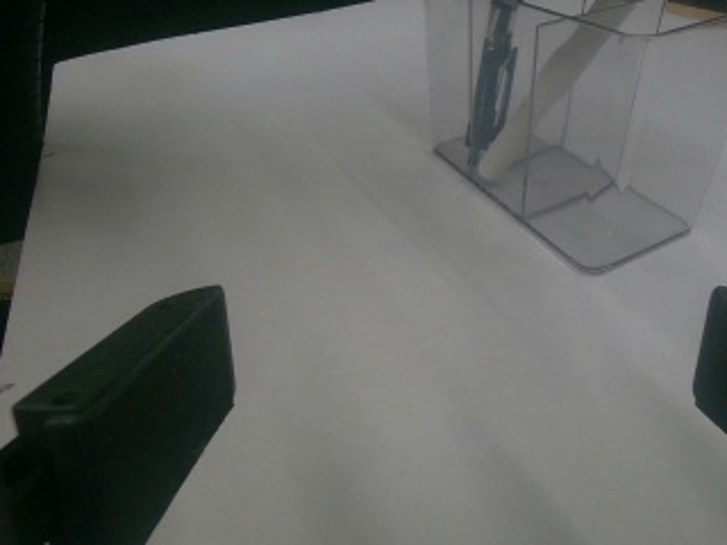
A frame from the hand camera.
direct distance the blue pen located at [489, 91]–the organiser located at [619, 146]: 6.4 cm
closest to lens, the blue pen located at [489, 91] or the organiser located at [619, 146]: the organiser
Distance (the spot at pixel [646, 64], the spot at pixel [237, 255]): 16.7 cm
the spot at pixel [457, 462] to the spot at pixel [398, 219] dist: 11.9 cm
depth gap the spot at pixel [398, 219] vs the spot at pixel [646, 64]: 9.3 cm
